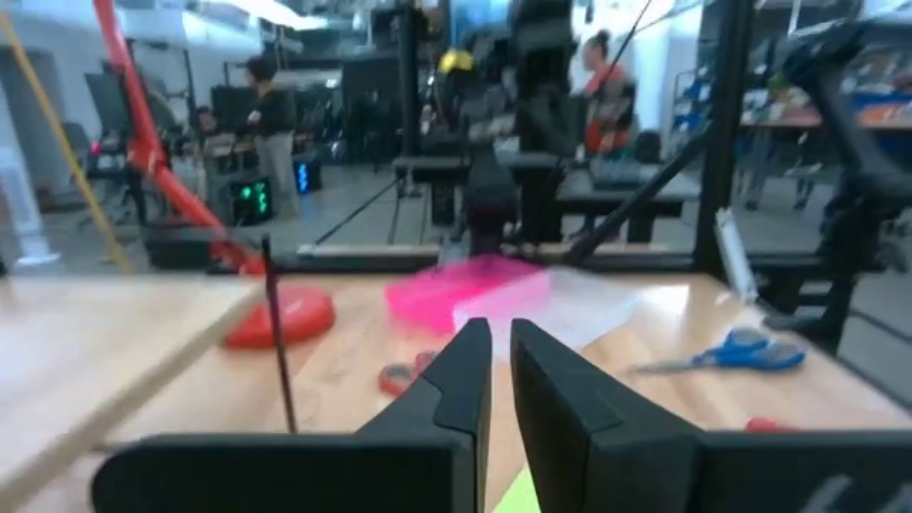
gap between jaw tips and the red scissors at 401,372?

About 381 millimeters

